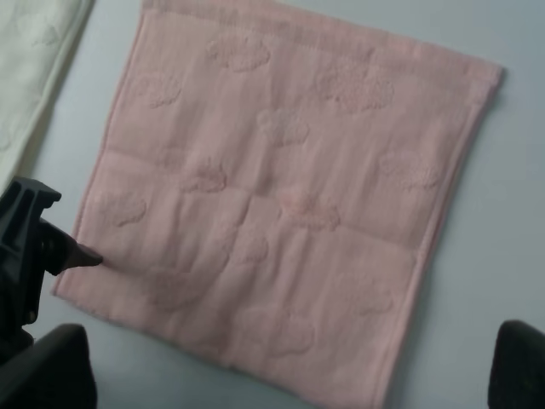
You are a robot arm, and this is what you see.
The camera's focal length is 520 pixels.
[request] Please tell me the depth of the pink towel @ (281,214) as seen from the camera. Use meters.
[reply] The depth is 0.363 m.
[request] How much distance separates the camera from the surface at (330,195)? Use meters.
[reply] Roughly 0.358 m from the viewpoint.
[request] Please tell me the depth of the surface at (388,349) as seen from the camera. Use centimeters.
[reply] Looks like 34.9 cm.
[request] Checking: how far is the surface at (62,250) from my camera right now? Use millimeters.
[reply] Roughly 295 mm.
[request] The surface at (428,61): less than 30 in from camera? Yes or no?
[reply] Yes
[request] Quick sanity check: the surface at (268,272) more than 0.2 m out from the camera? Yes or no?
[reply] Yes
